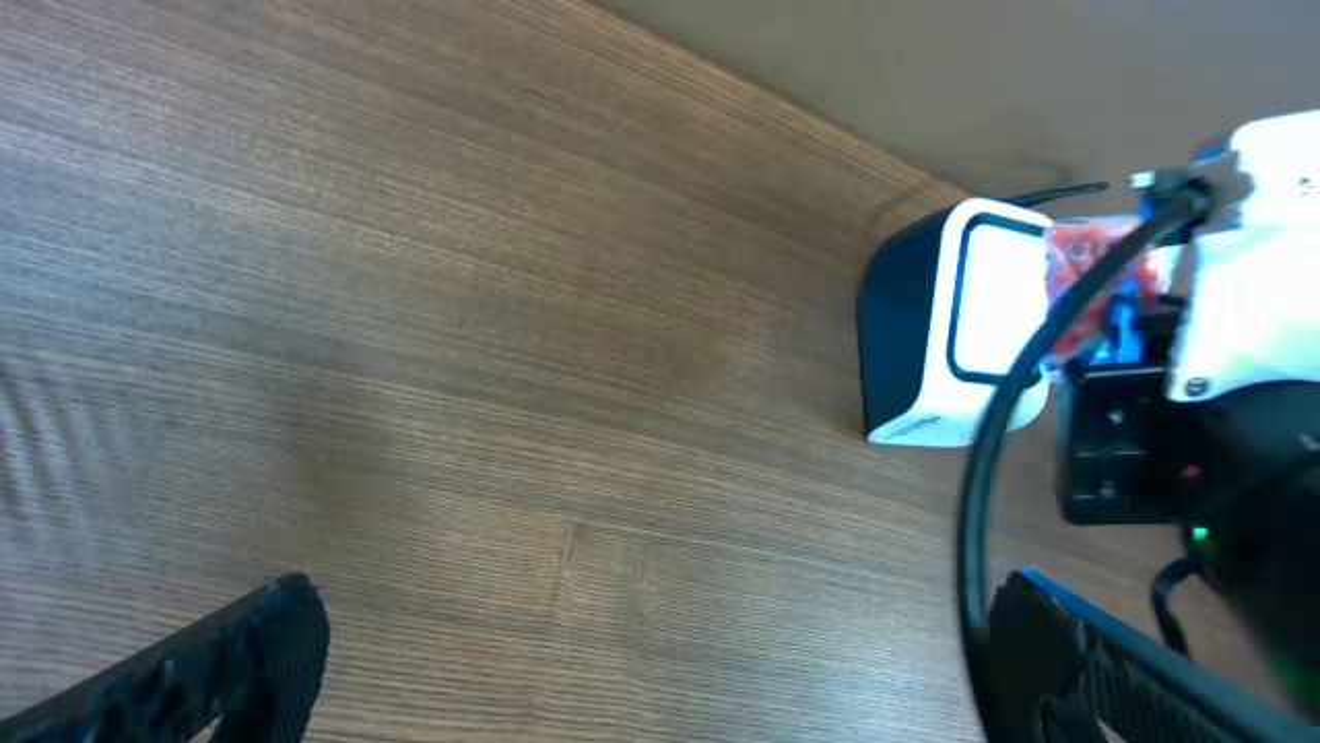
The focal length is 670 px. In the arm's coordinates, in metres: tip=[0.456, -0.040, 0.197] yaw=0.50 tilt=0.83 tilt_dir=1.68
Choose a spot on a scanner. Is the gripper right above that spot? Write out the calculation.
Scanner: at (955, 329)
Spot straight below the gripper: (465, 584)
Gap right in the picture ~ 0.217 m
Gap up in the picture ~ 0.123 m
Picture right, in the arm's axes = (cos(yaw), sin(yaw)) = (cos(0.50), sin(0.50)) = (0.878, 0.479)
Picture up, in the arm's axes = (-sin(yaw), cos(yaw)) = (-0.479, 0.878)
Move = gap right * picture right + gap up * picture up = 0.217 * (0.878, 0.479) + 0.123 * (-0.479, 0.878) = (0.132, 0.212) m
New position = tip + move = (0.456, -0.040) + (0.132, 0.212) = (0.588, 0.172) m
Length of the move = sqrt(0.132**2 + 0.212**2) = 0.250 m
Lined up (within 0.02 m)? 0.250 >= 0.02, so no
